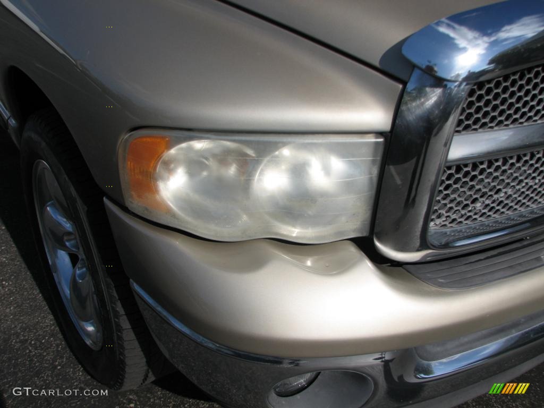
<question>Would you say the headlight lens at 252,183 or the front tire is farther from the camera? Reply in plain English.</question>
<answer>The front tire is more distant.</answer>
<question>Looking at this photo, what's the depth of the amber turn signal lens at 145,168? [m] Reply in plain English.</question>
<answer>Around 1.52 metres.</answer>
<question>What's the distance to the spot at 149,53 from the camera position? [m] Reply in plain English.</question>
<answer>Around 1.53 metres.</answer>
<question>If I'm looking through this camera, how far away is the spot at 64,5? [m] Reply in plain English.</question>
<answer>The camera is 1.72 metres from the spot at 64,5.</answer>
